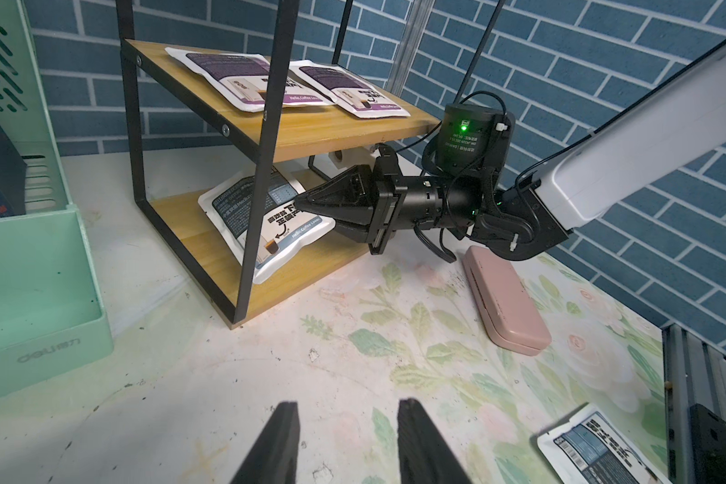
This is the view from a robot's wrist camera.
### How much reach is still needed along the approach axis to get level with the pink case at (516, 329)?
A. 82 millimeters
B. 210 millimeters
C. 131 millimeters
B.

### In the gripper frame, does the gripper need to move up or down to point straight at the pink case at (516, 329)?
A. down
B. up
A.

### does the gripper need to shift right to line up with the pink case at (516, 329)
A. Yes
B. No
A.

